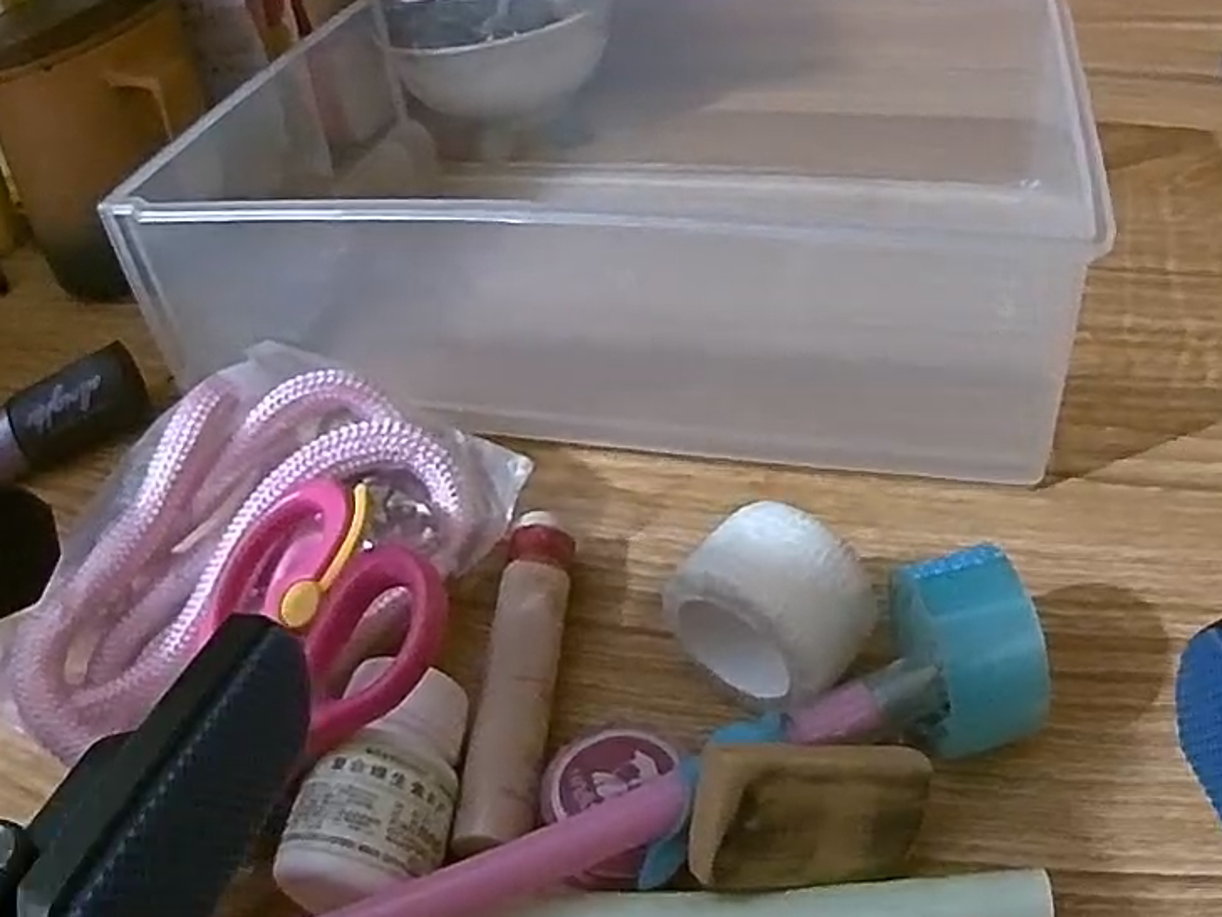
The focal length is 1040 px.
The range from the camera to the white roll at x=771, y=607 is 0.179m.
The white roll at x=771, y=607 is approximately 0.036m in width.
